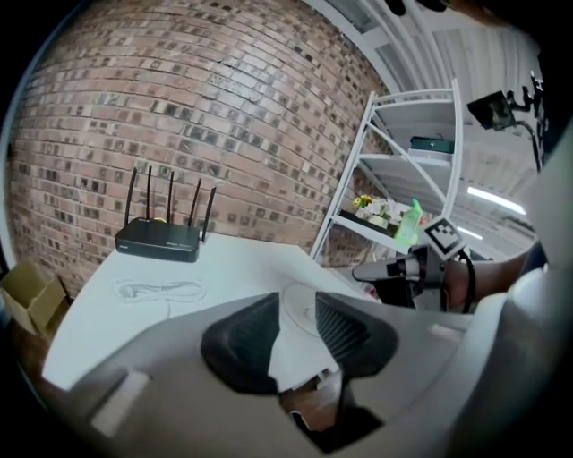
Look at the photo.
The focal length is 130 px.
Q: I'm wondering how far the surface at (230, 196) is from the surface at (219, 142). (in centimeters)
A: 23.0 cm
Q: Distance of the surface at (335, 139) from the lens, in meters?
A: 0.693 m
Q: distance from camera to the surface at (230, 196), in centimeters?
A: 55.7 cm
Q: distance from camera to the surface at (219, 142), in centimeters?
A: 45.4 cm
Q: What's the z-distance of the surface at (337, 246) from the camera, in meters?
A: 1.066 m
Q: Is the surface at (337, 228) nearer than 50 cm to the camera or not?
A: No
